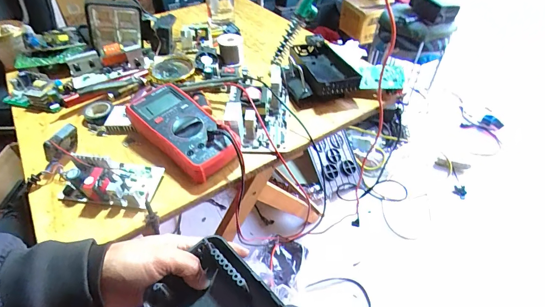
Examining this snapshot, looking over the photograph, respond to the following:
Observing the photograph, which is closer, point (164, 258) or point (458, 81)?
point (164, 258)

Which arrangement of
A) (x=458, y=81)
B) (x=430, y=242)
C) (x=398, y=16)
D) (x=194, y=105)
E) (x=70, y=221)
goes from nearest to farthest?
1. (x=70, y=221)
2. (x=194, y=105)
3. (x=430, y=242)
4. (x=398, y=16)
5. (x=458, y=81)

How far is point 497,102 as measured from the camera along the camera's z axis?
1397 millimetres

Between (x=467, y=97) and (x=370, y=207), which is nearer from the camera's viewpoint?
(x=370, y=207)

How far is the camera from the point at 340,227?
94.2 cm

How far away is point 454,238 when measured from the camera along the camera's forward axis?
38.31 inches

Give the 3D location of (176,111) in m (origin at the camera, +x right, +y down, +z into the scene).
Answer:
(-0.146, -0.065, 0.471)

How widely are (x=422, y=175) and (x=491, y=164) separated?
0.984 feet

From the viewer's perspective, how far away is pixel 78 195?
412 mm

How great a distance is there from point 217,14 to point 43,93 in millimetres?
421

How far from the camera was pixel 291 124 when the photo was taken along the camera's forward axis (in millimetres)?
527

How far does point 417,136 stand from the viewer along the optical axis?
1.24 meters

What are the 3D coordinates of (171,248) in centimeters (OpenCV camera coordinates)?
(-11.0, 10.3, 33.4)

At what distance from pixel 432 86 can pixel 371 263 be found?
990mm

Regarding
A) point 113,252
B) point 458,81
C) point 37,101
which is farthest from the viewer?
point 458,81

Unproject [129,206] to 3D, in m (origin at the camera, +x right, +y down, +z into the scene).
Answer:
(-0.187, 0.069, 0.401)

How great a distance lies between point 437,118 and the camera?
138.6cm

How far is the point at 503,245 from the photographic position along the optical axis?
94.3 centimetres

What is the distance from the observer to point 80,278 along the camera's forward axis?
0.947 feet

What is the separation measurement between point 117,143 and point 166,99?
0.11m

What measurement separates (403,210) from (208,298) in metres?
0.85

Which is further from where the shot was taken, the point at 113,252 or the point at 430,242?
the point at 430,242

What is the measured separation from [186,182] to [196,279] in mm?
152
